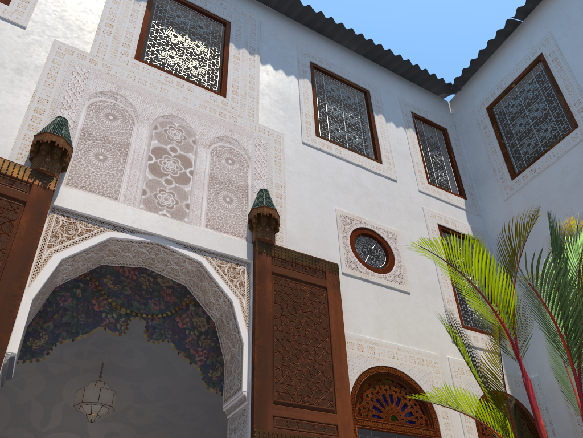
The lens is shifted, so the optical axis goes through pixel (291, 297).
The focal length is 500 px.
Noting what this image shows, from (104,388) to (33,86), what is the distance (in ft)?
6.35

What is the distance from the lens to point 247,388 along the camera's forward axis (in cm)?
249

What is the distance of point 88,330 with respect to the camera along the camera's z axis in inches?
100.0

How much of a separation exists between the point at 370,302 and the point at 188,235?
1.25m

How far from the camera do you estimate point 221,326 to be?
2830 millimetres

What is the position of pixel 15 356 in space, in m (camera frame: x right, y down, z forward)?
(-1.15, 0.24, 2.07)

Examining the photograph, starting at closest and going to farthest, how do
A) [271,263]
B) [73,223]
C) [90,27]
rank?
[73,223]
[271,263]
[90,27]

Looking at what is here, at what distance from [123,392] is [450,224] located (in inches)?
127

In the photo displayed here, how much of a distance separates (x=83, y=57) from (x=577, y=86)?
12.0 ft

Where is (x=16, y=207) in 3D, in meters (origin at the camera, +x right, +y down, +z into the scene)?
(-1.26, -0.42, 2.29)

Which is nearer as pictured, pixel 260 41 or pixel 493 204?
pixel 260 41

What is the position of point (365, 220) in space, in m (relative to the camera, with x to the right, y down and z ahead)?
(0.54, -0.56, 3.63)

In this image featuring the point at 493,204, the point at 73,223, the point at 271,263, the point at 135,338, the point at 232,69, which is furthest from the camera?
the point at 135,338

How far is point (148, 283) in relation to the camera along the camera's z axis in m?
2.83

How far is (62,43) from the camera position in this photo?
3.03 metres

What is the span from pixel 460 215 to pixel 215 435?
3010mm

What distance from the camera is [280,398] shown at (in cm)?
249

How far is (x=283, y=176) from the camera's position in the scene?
3.42 m

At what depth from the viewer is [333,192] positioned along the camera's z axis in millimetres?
3623

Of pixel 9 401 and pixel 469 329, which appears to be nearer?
pixel 469 329

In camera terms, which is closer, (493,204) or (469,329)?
(469,329)

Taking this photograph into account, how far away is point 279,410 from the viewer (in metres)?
2.45

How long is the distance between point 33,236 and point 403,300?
2.28m
